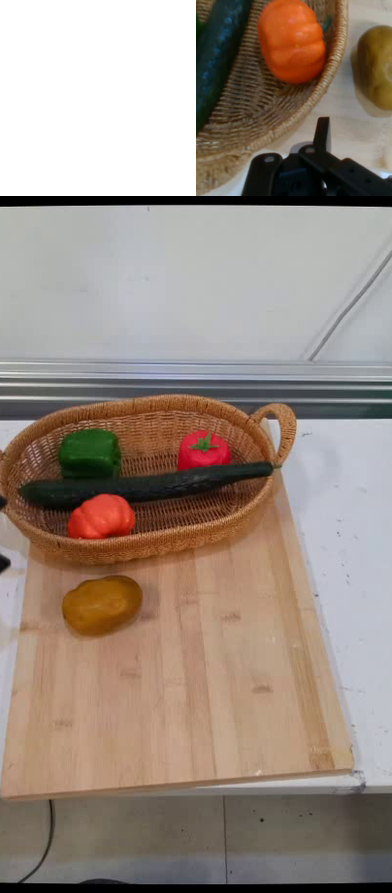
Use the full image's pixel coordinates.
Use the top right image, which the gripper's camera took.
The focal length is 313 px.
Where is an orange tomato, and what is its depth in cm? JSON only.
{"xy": [291, 39], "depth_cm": 27.6}
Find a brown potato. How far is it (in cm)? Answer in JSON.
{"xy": [388, 67], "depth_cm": 30.7}
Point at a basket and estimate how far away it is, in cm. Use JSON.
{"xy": [329, 59], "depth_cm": 28.3}
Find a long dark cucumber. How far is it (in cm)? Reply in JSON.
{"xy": [214, 44], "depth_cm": 30.5}
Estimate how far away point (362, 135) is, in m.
0.339
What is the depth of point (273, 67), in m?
0.290
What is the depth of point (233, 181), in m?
0.308
